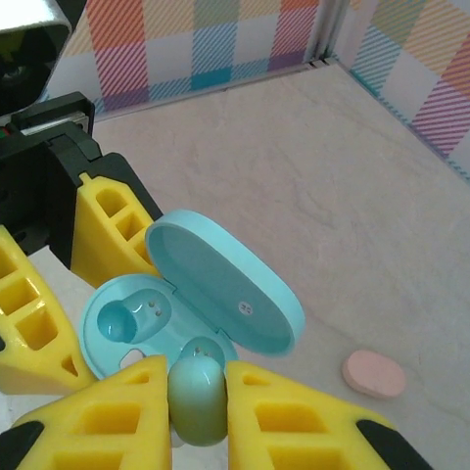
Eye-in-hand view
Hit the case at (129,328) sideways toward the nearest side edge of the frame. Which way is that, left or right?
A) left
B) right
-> A)
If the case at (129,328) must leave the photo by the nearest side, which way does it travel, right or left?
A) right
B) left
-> B)
